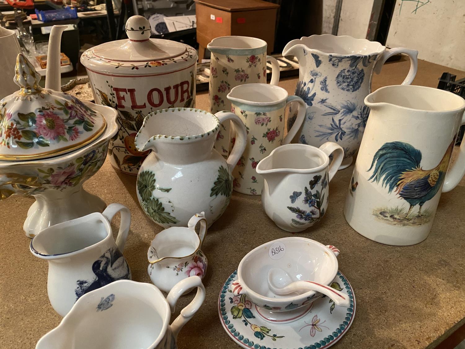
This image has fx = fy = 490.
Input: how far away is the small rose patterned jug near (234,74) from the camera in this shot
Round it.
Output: 74 cm
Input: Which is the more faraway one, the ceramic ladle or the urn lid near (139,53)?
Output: the urn lid
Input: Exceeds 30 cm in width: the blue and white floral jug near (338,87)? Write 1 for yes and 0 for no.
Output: 0
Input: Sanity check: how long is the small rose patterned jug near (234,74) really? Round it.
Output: 18 cm
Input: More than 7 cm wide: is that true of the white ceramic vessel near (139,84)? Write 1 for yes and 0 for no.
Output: 1
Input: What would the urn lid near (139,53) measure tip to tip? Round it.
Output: 15 cm
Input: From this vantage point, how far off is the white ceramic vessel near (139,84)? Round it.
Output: 65 cm
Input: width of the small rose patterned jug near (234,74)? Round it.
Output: 10 cm
